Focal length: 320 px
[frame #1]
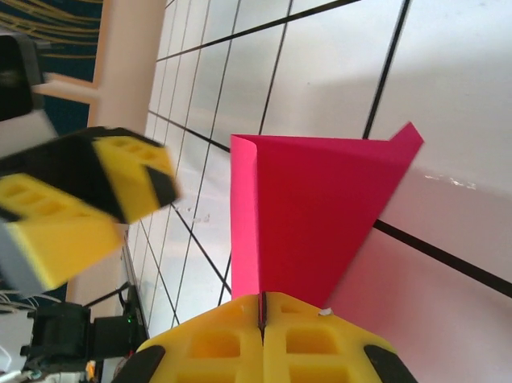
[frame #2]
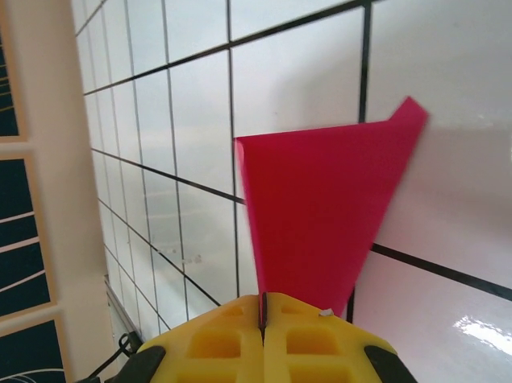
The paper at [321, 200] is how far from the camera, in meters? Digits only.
0.121

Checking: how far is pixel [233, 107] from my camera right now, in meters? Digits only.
0.208

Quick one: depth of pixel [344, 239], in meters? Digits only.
0.132

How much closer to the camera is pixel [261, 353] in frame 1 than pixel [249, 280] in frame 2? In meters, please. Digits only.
0.165

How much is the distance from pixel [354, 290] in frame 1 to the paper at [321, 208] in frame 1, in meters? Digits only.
0.046

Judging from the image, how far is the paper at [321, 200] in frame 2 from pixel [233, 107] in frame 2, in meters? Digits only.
0.111

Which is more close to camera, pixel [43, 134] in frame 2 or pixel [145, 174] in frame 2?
pixel [145, 174] in frame 2

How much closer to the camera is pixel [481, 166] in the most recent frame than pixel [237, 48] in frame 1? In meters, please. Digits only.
0.185

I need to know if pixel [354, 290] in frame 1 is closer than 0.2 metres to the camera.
yes

